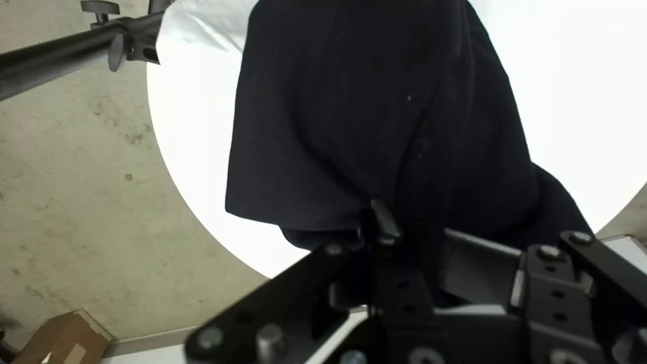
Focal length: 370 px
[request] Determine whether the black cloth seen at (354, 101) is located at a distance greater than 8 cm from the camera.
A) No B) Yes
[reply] B) Yes
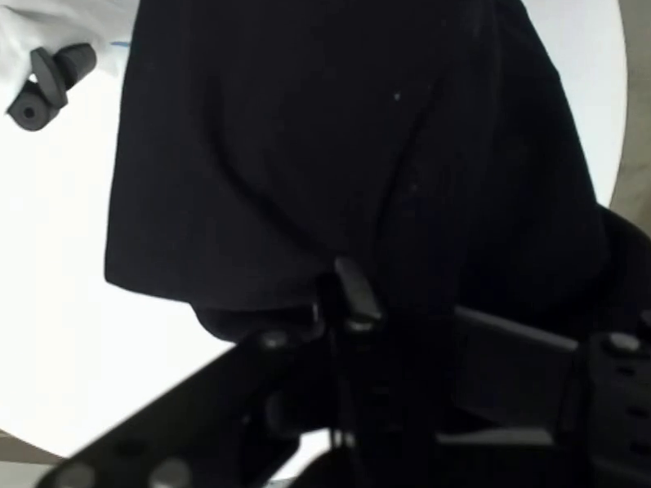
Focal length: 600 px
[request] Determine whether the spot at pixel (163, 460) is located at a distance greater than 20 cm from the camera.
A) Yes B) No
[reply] B) No
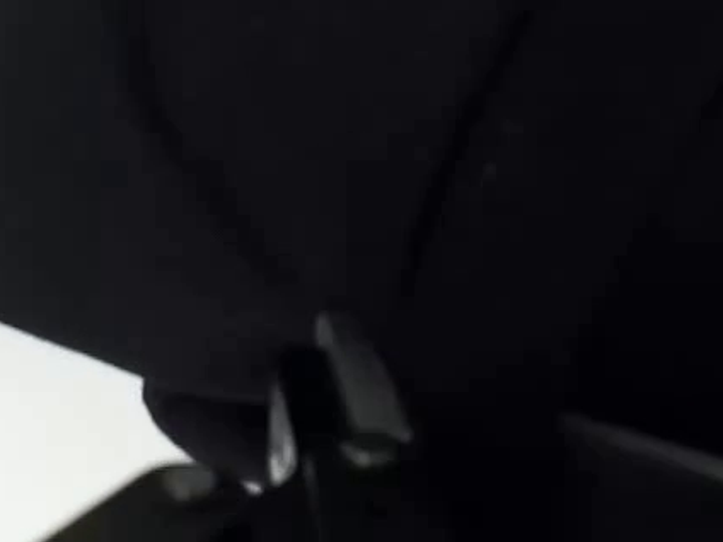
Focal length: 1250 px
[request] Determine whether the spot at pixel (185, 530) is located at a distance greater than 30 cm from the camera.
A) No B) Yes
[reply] A) No
